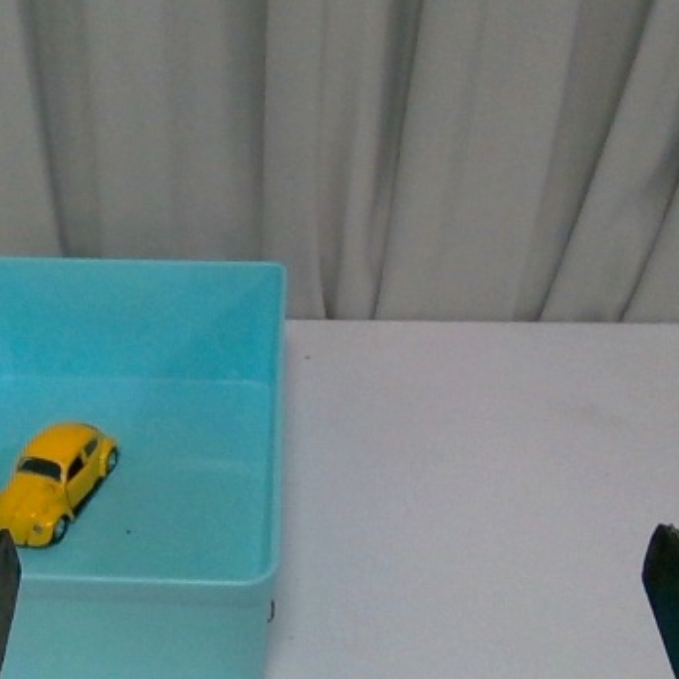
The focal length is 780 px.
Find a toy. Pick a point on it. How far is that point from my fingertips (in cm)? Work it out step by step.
Where the fingertips would meet: at (317, 534), depth ≈ 10.2 cm
Toy: at (69, 457), depth ≈ 45.5 cm
Ahead = object depth - fingertip depth = 45.5 - 10.2 = 35.3 cm
Right of the fingertips ≈ -11.4 cm
Down from the fingertips ≈ 3.0 cm
Total distance = sqrt(ahead^2 + right^2 + down^2) = sqrt(35.3^2 + (-11.4)^2 + 3.0^2) = 37.2 cm
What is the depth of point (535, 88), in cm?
57.0
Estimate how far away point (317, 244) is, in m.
0.630
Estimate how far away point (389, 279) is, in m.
0.653
